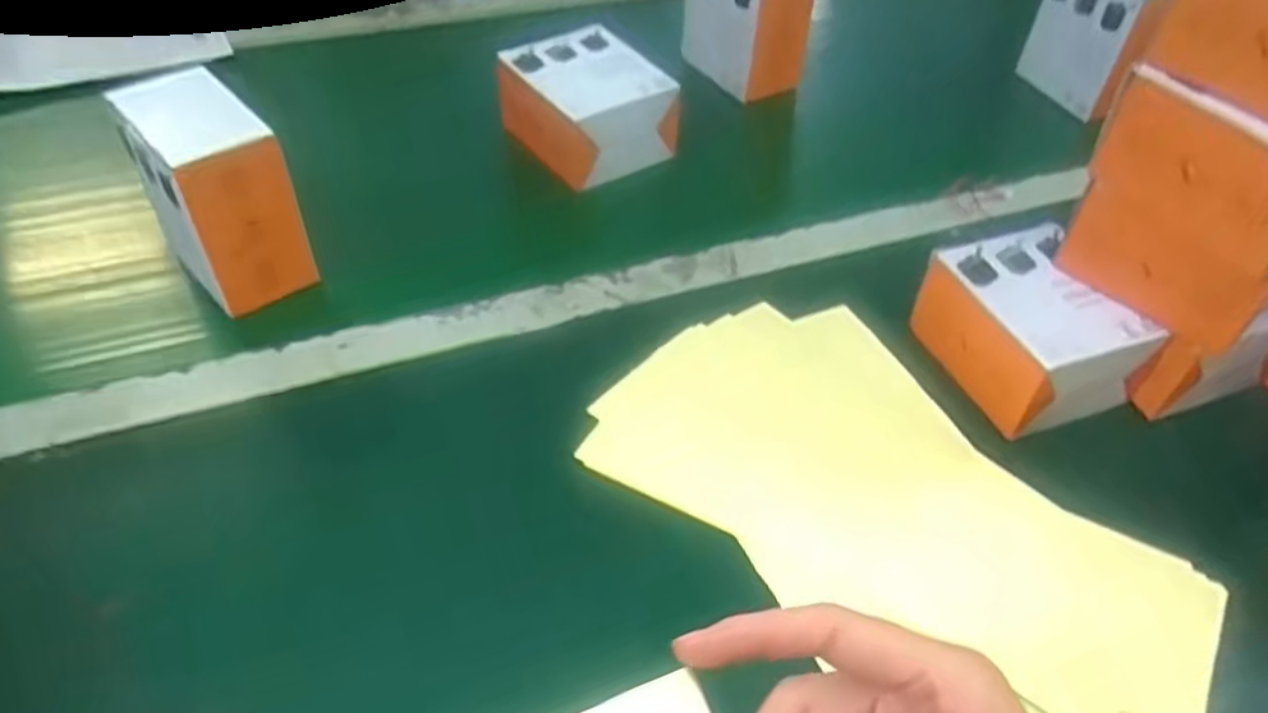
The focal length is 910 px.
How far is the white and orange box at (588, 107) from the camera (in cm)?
71.0
